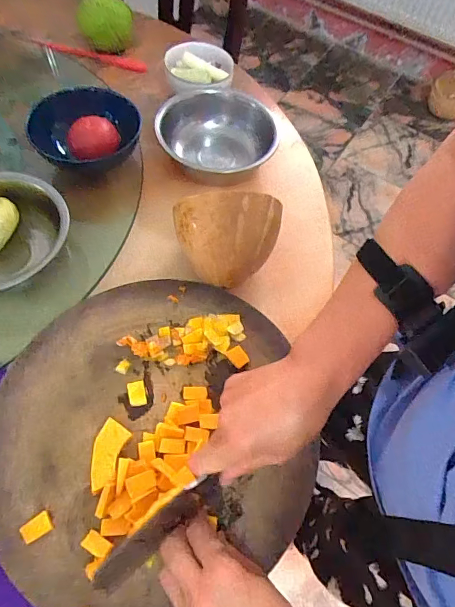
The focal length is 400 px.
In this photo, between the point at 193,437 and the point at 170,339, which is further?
the point at 170,339

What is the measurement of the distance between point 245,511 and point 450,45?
2403mm

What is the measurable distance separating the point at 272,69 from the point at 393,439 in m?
2.131

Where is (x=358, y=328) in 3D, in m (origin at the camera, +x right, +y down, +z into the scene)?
(0.106, 0.020, 0.327)

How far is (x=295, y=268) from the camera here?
0.601 m

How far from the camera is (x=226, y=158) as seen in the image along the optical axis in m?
0.718

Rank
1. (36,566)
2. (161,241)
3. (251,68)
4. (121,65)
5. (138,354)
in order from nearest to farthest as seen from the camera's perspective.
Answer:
1. (36,566)
2. (138,354)
3. (161,241)
4. (121,65)
5. (251,68)

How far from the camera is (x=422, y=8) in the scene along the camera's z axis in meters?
1.888

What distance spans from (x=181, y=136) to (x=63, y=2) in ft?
1.774

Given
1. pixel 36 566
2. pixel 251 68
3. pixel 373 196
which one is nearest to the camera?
pixel 36 566

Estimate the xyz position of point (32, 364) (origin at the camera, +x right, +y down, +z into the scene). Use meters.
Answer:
(-0.221, 0.069, 0.462)

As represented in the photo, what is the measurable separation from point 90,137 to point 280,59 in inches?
76.01

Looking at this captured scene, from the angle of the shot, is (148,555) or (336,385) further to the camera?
(148,555)

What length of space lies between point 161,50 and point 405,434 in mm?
813

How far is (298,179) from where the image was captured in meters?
0.711

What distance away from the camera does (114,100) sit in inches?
24.21

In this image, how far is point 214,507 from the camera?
0.414 metres

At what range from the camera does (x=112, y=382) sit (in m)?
0.467

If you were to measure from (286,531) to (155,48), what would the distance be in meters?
0.855

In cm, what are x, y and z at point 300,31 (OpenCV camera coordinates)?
(42.9, -158.9, 230.7)

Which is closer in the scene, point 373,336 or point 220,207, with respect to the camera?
point 373,336

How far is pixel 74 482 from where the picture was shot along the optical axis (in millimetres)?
417

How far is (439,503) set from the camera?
0.990ft
